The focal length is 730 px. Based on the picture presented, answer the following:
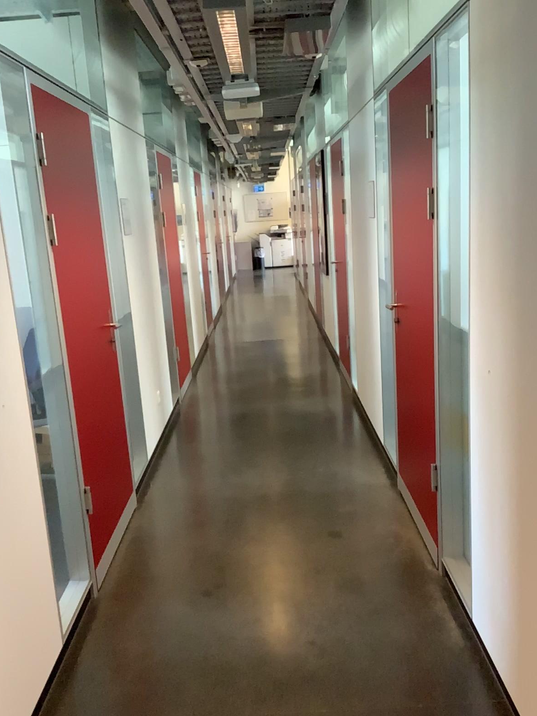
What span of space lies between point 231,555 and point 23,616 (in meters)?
1.31

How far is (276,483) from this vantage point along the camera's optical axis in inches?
170

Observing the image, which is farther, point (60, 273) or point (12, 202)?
point (60, 273)

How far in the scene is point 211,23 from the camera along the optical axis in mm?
2875

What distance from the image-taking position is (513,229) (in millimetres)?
1925

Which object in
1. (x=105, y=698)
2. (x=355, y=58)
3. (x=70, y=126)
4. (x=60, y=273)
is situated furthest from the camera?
(x=355, y=58)

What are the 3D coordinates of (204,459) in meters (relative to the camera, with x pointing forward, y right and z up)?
(4.85, -0.43, -0.68)

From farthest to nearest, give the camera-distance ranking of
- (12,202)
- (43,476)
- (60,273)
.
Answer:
(60,273), (43,476), (12,202)

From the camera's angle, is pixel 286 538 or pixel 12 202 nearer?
pixel 12 202

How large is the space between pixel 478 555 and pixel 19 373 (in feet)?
5.40

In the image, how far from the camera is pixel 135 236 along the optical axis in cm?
458

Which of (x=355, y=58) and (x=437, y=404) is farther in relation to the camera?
(x=355, y=58)

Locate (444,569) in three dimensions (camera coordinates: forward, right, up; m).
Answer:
(3.07, 0.74, -0.89)

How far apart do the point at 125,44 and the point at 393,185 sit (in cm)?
200

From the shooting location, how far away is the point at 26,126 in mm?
2813

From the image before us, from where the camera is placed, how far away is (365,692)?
238 centimetres

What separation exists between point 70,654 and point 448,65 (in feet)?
8.35

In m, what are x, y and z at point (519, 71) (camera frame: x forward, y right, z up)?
(1.81, 0.62, 0.70)

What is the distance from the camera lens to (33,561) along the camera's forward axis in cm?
237

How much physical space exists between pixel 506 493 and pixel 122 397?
7.97 feet

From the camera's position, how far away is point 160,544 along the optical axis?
3.57 m

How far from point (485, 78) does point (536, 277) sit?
0.63 m

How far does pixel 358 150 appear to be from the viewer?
4531mm
